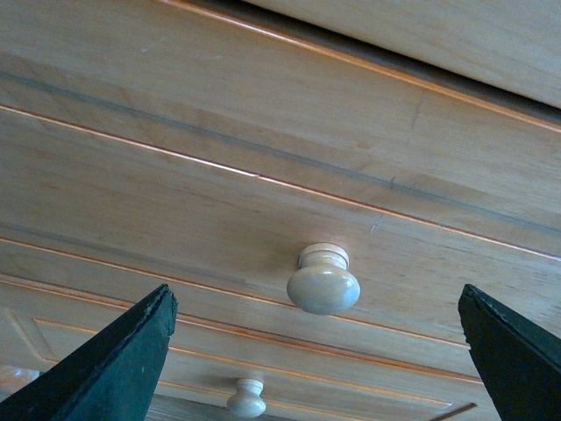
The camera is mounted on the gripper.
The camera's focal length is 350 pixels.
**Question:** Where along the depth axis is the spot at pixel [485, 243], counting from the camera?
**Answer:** approx. 4.7 inches

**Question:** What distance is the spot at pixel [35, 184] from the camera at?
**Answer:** approx. 4.7 inches

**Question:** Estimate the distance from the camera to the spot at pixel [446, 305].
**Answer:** approx. 5.8 inches

